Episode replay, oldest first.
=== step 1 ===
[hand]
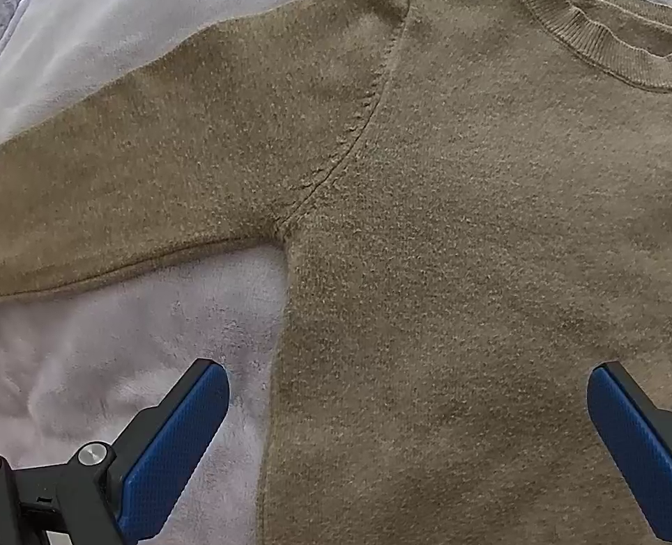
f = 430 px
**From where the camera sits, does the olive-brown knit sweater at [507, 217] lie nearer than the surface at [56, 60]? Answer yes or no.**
yes

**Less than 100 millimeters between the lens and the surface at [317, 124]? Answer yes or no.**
no

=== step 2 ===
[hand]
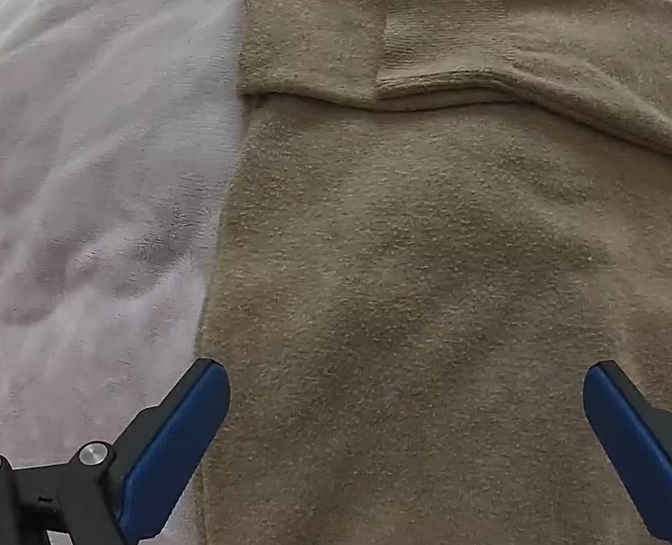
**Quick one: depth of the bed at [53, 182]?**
Maybe 235 millimeters.

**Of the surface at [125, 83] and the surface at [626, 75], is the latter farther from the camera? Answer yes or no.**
no

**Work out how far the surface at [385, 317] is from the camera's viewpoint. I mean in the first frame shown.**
I'd estimate 202 millimeters.

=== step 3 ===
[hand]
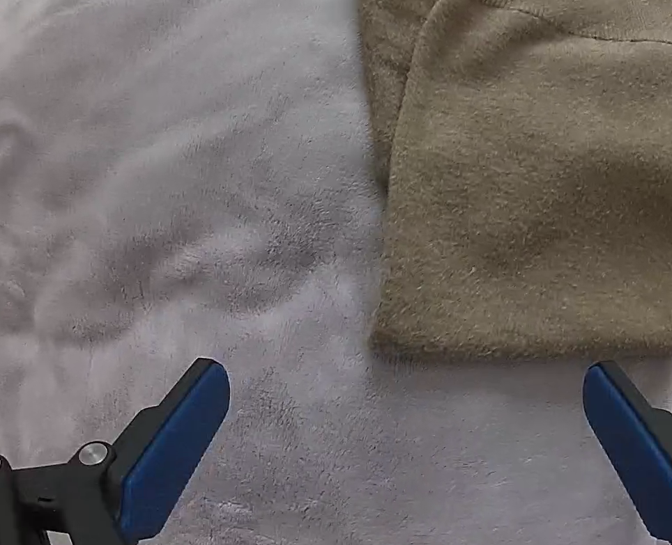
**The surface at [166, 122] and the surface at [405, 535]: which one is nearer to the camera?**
Closer: the surface at [405, 535]

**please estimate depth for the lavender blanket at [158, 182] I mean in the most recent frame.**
205 millimeters or so.

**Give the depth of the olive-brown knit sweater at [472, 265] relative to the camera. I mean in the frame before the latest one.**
About 189 millimeters.

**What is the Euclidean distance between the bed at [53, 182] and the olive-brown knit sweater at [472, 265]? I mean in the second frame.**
roughly 261 millimeters

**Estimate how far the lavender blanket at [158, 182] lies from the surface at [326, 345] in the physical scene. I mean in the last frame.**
About 118 millimeters apart.

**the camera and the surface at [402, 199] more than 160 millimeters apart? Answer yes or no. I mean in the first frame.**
yes

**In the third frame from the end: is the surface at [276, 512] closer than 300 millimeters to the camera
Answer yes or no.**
yes

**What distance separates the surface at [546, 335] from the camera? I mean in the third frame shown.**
174 millimeters from the camera.

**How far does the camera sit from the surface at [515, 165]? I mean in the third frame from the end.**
Approximately 203 millimeters.

